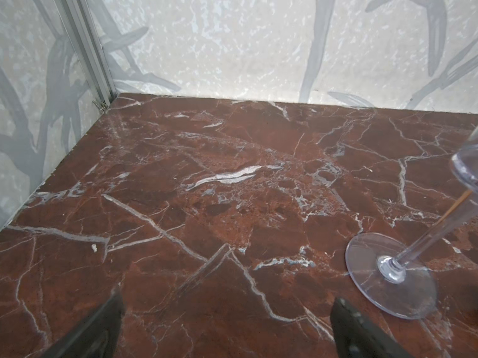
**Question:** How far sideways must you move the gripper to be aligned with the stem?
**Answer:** Something like 5.4 inches right.

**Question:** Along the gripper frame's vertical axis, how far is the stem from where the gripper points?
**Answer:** 1.1 inches up relative to the gripper axis.

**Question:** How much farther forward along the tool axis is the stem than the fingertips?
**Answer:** 1.5 inches more.

